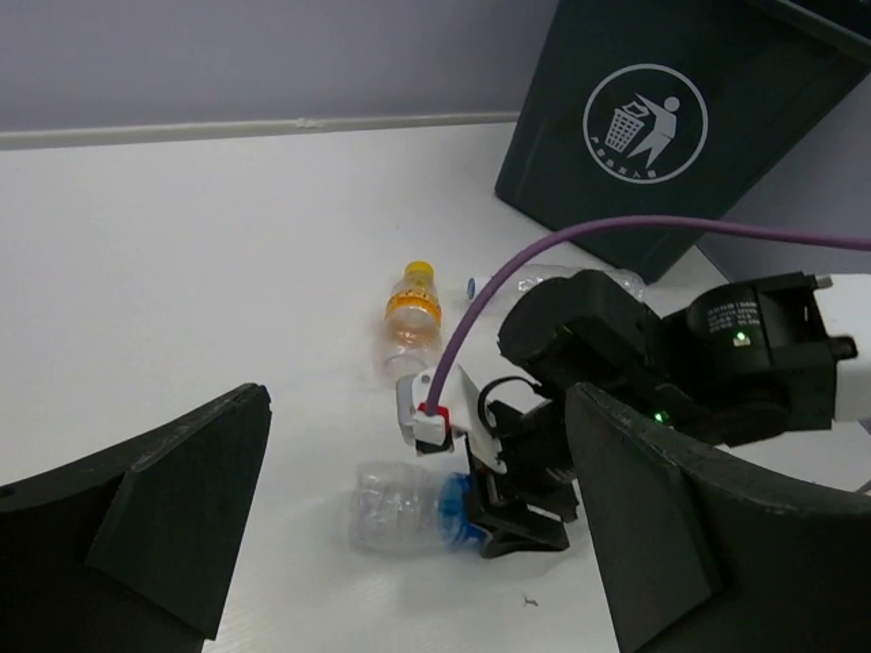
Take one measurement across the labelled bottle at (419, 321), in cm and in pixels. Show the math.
True span ~ 5.4 cm
Edges: (384, 321), (440, 321)
Span in the image = 440 - 384 = 56 px
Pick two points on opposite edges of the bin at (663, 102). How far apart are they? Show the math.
True span ~ 29.9 cm
Edges: (521, 114), (824, 114)
Span in the image = 824 - 521 = 303 px
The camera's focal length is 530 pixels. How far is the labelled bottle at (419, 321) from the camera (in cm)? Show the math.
Depth = focal length * true span / span in the image = 530 * 5.4 / 56 = 51.1 cm
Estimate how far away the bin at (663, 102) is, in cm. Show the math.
Depth = focal length * true span / span in the image = 530 * 29.9 / 303 = 52.3 cm
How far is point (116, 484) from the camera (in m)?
0.08
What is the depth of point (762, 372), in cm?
25.8
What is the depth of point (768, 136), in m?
0.51
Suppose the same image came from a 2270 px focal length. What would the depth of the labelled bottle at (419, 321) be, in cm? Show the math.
Depth = focal length * true span / span in the image = 2270 * 5.4 / 56 = 218.9 cm
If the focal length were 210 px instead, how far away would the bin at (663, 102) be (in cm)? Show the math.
Depth = focal length * true span / span in the image = 210 * 29.9 / 303 = 20.7 cm
